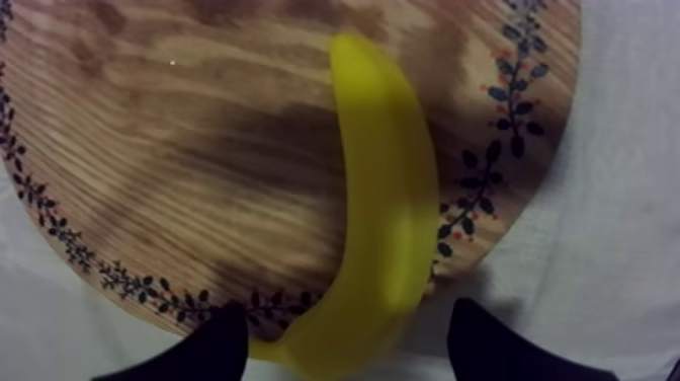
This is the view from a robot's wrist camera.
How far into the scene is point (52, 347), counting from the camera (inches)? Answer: ~11.8 inches
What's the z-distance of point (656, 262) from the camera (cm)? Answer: ~17.3 centimeters
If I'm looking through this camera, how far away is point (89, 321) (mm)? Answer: ~266 millimeters
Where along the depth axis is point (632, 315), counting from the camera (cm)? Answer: ~18.5 centimeters
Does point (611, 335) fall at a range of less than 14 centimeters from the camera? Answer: no
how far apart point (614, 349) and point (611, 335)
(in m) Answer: ~0.015 meters
